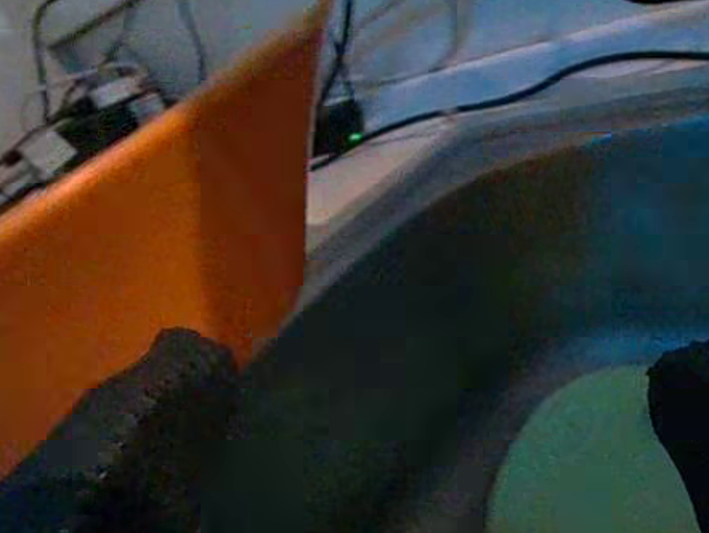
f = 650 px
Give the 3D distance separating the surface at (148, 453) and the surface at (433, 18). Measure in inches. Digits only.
20.2
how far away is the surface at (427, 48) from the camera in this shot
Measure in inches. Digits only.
21.6
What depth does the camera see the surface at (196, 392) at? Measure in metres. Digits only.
0.086
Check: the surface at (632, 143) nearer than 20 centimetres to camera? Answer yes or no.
no
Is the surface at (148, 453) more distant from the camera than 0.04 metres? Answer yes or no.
yes
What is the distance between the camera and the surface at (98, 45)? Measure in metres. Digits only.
0.876
